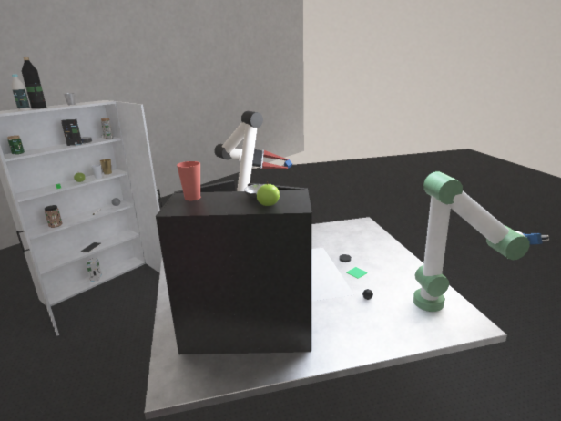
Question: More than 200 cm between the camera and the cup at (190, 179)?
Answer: No.

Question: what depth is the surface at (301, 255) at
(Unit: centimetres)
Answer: 106.1 cm.

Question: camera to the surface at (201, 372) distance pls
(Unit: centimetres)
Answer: 112.8 cm.

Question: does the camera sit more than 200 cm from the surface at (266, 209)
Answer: No.

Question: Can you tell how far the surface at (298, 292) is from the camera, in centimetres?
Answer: 110.7 cm.

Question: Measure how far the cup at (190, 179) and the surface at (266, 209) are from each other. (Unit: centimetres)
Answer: 24.0 cm.

